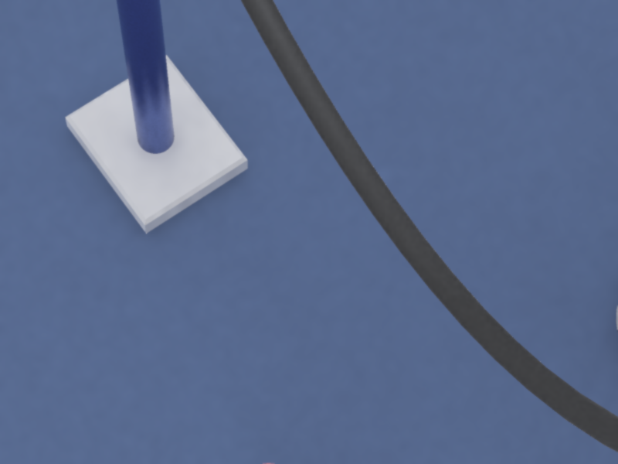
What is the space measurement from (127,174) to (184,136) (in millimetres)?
37

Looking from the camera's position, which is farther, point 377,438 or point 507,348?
point 377,438

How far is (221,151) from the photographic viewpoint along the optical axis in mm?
962

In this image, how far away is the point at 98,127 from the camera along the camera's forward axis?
3.167ft

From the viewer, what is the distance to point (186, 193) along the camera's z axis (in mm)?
952

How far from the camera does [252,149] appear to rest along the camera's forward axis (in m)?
0.98

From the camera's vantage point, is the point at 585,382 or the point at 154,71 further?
the point at 585,382

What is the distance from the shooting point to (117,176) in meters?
0.95

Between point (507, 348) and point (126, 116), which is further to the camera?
point (126, 116)

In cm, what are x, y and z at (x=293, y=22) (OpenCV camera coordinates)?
(-0.9, -11.8, 101.0)

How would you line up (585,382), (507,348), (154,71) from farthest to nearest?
(585,382) → (154,71) → (507,348)

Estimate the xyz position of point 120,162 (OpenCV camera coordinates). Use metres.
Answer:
(-0.101, -0.037, 0.958)

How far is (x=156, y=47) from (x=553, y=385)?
0.31m

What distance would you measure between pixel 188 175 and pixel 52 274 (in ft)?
0.29

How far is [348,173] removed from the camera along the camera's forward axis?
67.9 centimetres

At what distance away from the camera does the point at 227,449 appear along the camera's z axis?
3.000 feet

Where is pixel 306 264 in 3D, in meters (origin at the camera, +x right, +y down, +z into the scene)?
(-0.001, 0.017, 0.954)

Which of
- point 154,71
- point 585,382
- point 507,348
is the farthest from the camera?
point 585,382

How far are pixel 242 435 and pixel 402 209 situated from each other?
274 mm

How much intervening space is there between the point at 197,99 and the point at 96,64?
6.6 centimetres

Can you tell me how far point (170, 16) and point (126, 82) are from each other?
56mm

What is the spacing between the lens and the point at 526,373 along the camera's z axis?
25.08 inches

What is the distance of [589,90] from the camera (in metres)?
1.00
